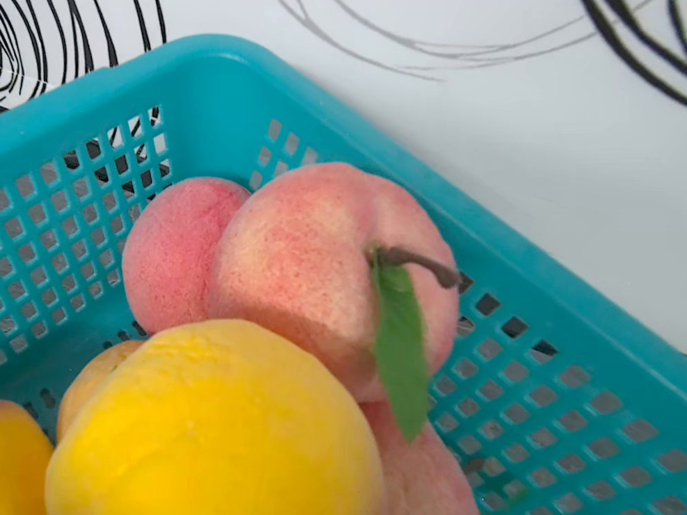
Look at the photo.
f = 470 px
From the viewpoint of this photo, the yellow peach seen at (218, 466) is 8 cm away.
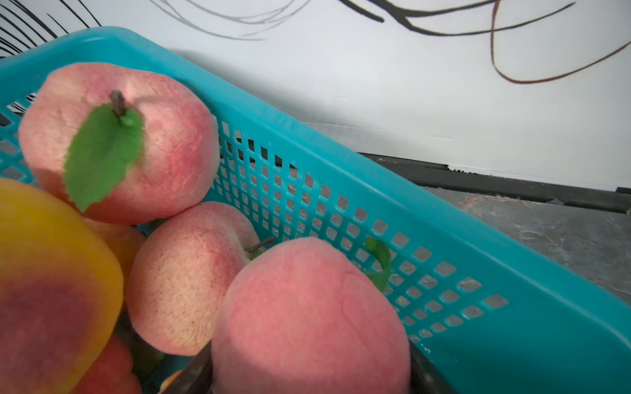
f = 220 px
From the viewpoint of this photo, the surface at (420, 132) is 25 cm away.
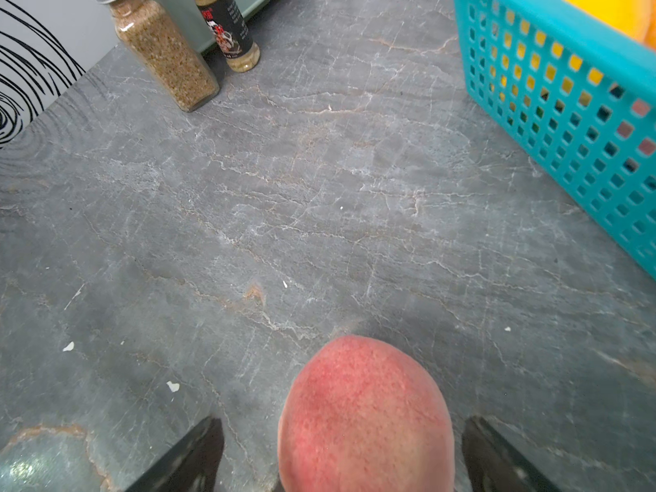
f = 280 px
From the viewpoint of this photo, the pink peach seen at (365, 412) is 10 cm away.
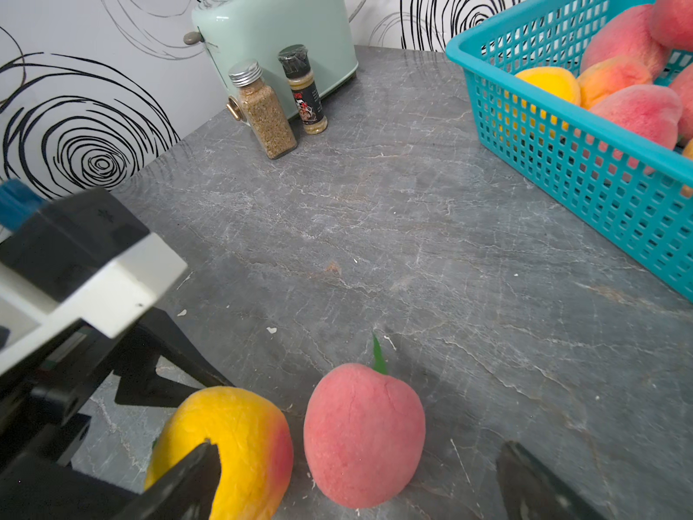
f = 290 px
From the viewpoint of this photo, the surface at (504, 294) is 24 cm away.
